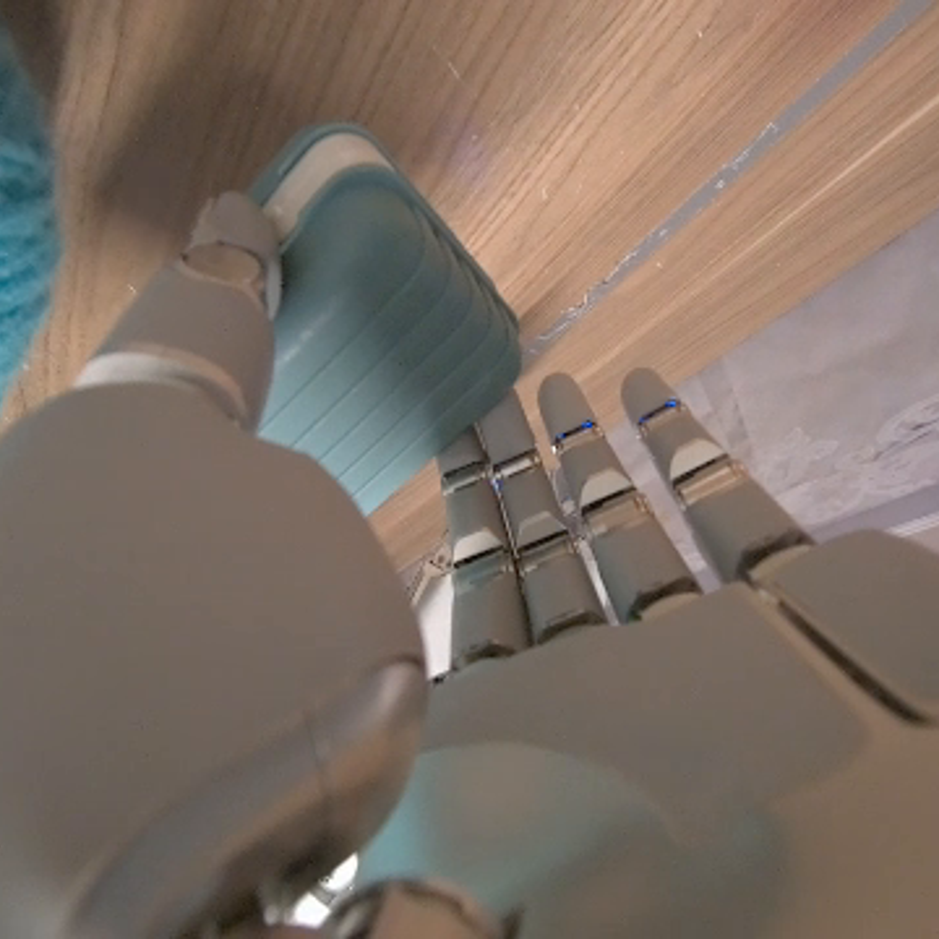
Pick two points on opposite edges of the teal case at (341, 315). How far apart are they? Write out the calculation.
Actual span ~ 5.6 cm
Edges: (282, 246), (449, 439)
Apparent span = sqrt((449 - 282)**2 + (439 - 246)**2) = 255 px
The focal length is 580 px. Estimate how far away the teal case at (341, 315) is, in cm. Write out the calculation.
Depth = focal length * actual span / apparent span = 580 * 5.6 / 255 = 12.7 cm
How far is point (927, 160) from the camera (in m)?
0.384
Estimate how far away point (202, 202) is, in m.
0.211
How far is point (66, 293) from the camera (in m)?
0.225
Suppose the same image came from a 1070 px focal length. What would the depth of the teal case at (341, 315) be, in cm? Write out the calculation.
Depth = focal length * actual span / apparent span = 1070 * 5.6 / 255 = 23.5 cm
